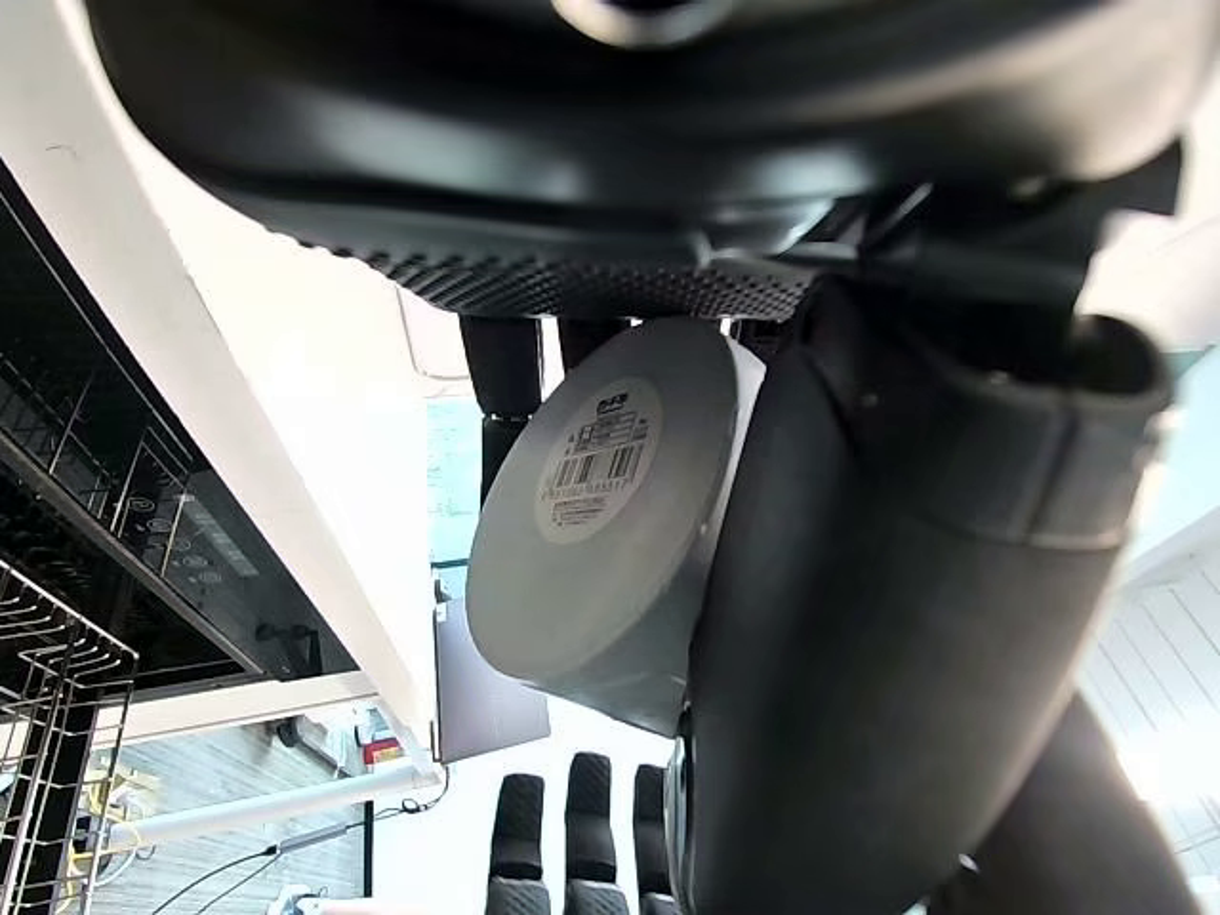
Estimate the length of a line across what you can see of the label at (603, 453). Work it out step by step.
Physical span ≈ 3.2 cm
Opposite edges: (554, 541), (645, 382)
Span in pixels = sqrt((645 - 554)^2 + (541 - 382)^2) = 183 px
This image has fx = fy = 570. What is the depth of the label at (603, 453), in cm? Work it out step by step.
Distance = focal length * physical span / span in pixels = 570 * 3.2 / 183 = 10.0 cm
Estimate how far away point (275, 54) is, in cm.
4.3
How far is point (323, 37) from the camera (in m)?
0.042
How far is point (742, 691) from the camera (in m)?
0.061
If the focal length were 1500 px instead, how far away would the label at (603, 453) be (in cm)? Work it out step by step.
Distance = focal length * physical span / span in pixels = 1500 * 3.2 / 183 = 26.2 cm
